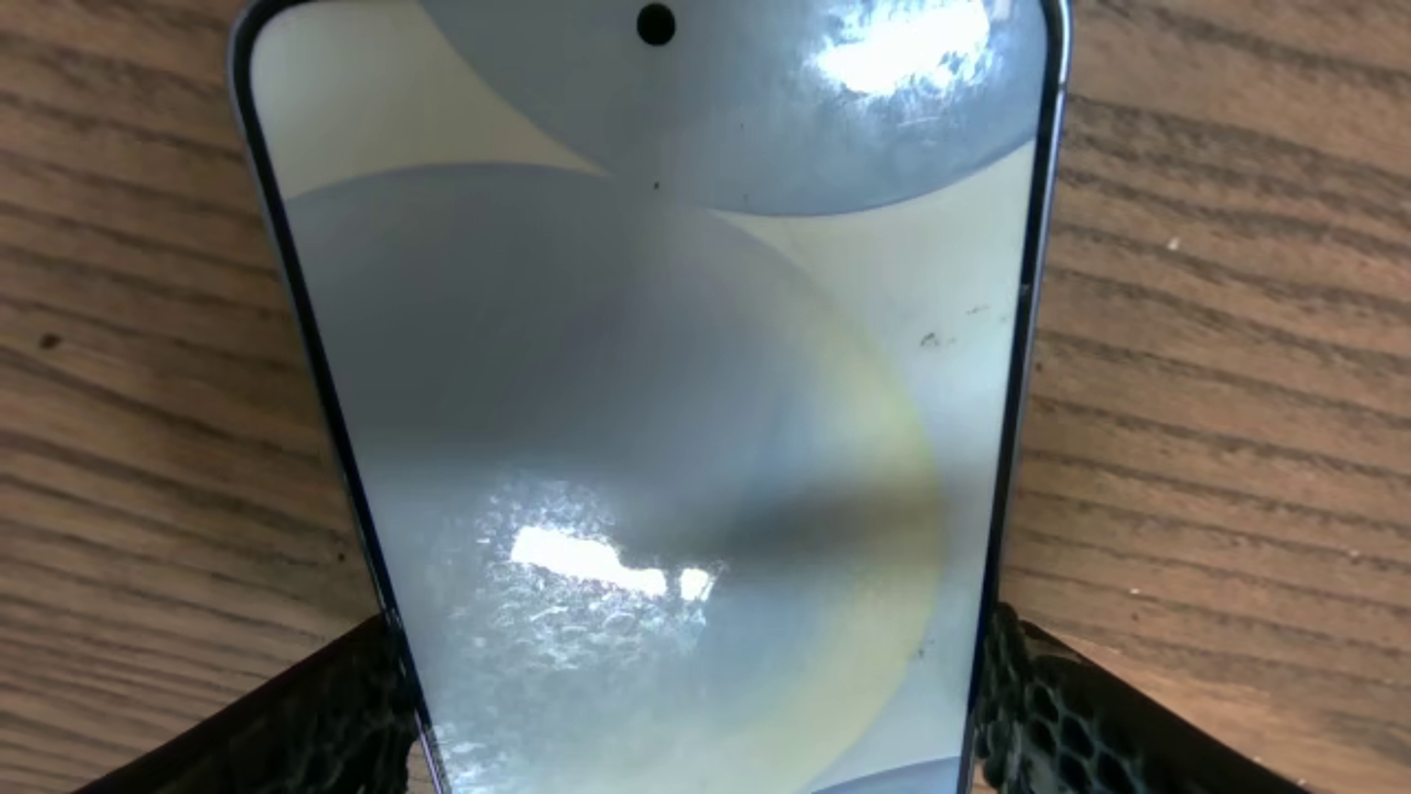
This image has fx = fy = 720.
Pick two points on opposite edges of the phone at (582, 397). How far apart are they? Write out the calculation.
Physical size ≈ 7.9 cm
Edge pixels: (322, 397), (1021, 397)
Size in the image = 1021 − 322 = 699 px
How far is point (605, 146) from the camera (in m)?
0.069
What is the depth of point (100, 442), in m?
0.083
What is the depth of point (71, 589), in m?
0.091
